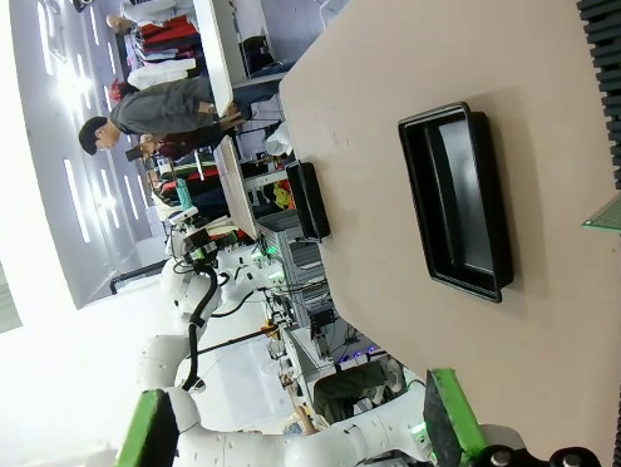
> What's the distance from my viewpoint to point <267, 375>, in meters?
Approximately 2.9 metres
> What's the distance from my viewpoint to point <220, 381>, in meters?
Approximately 2.9 metres
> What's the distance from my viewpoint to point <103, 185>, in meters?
Approximately 5.6 metres
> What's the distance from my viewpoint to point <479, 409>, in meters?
Approximately 0.5 metres
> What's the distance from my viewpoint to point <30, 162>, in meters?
Approximately 3.5 metres
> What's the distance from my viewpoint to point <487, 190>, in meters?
Approximately 0.4 metres
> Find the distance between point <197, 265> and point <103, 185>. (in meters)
Approximately 5.1 metres
